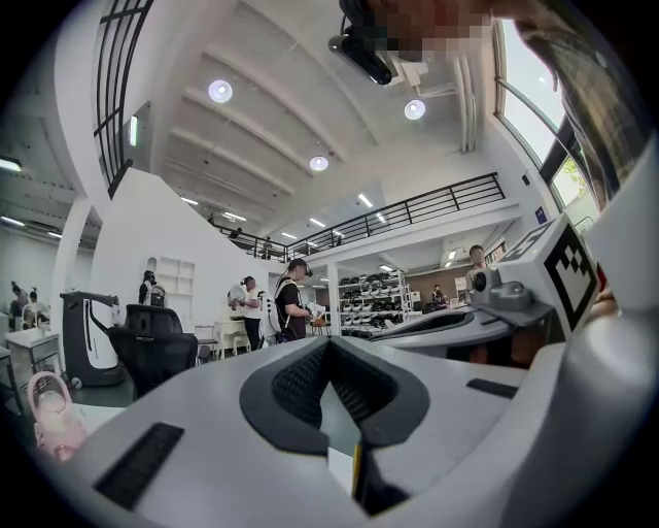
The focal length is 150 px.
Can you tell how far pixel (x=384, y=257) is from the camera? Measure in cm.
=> 483 cm.
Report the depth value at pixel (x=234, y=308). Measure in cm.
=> 308 cm.
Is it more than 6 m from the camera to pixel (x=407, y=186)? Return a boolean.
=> False
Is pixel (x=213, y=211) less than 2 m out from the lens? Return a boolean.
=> False
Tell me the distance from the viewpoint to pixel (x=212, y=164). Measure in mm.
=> 4188 mm.
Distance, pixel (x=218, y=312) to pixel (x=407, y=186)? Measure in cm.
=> 566 cm.
